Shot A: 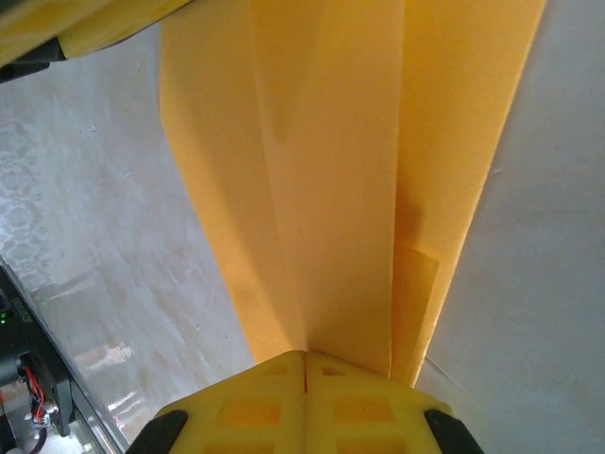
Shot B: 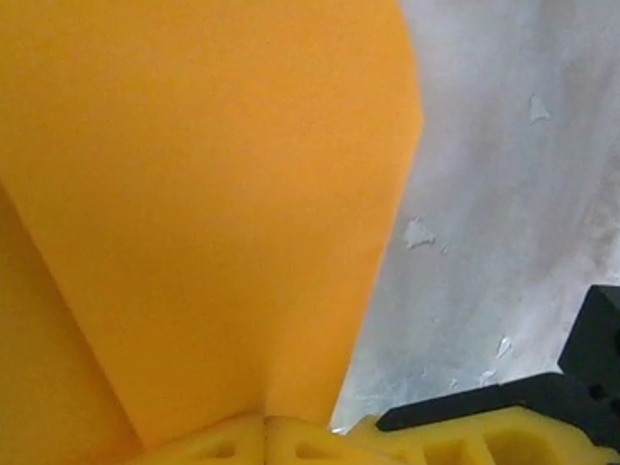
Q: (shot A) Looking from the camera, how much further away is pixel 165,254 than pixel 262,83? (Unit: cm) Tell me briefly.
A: Something like 5.1cm.
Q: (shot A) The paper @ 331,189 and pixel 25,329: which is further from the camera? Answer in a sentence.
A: That would be pixel 25,329.
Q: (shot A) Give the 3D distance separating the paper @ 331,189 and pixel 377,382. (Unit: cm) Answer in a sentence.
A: I get 4.0cm.
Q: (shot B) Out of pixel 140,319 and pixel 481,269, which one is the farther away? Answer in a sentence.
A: I think pixel 481,269.
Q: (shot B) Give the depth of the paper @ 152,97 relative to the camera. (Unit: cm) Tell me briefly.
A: 6.6cm.
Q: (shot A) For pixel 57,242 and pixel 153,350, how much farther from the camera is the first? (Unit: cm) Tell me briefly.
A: Around 6.6cm, I think.
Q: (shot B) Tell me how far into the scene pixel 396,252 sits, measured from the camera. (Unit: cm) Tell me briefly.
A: Looks like 12.6cm.
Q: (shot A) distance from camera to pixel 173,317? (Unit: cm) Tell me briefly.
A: Roughly 14.1cm from the viewpoint.
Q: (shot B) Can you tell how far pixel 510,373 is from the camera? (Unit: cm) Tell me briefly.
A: Somewhere near 21.3cm.
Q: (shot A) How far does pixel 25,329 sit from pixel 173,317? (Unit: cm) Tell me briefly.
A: 26.3cm
